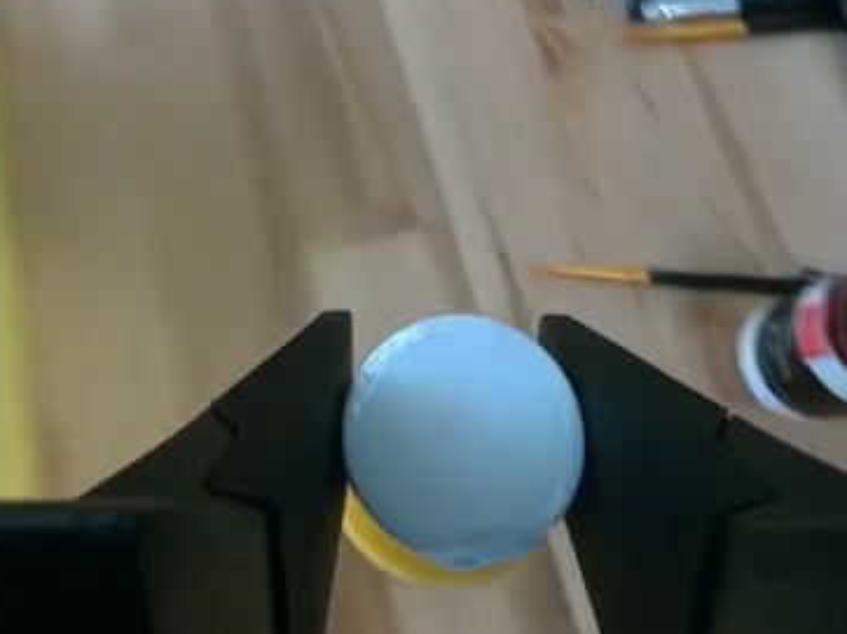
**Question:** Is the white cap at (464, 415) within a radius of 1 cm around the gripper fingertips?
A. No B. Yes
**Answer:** A. No

